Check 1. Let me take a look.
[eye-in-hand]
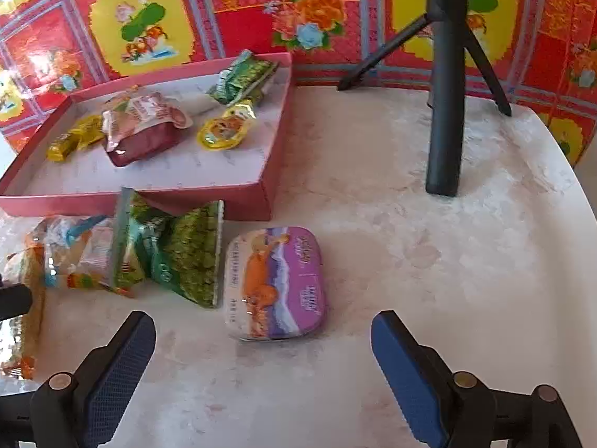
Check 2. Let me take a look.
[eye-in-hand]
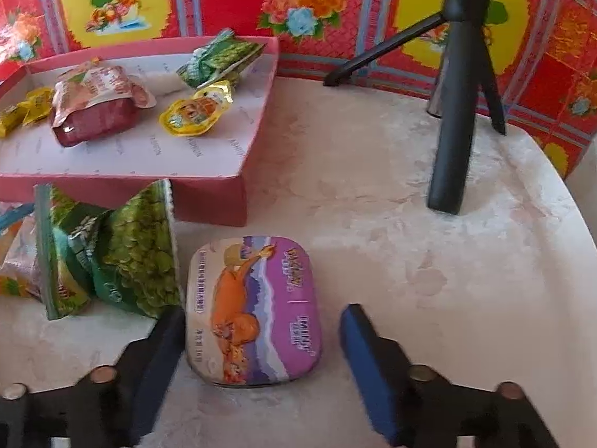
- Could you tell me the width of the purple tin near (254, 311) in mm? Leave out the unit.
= 48
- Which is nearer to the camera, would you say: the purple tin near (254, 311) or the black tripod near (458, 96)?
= purple tin
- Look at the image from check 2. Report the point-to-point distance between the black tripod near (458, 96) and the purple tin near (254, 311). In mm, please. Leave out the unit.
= 153
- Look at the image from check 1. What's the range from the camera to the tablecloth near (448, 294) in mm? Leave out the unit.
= 144
